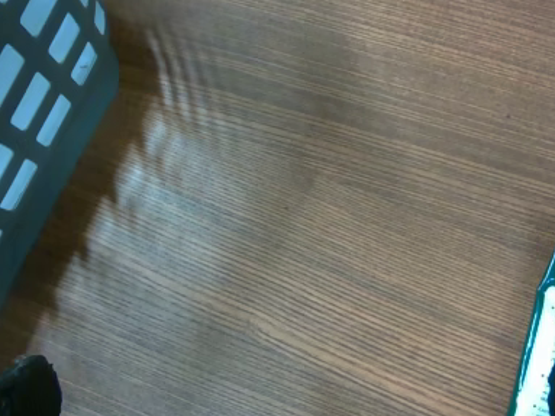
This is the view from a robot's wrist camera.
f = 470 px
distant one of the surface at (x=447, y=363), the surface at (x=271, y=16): the surface at (x=271, y=16)
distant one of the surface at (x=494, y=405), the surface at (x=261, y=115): the surface at (x=261, y=115)
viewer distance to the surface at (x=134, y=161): 29cm
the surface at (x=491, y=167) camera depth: 26cm
